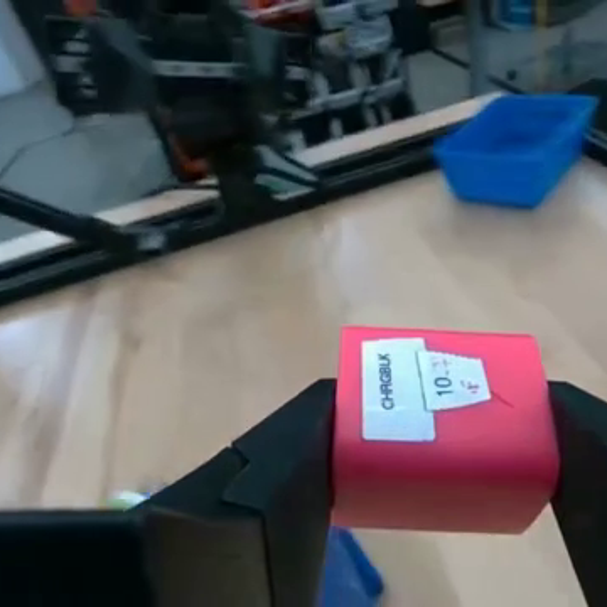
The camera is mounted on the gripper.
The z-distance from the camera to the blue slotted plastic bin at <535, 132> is 60 cm.
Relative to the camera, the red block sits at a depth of 9 cm.
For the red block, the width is 4 cm.
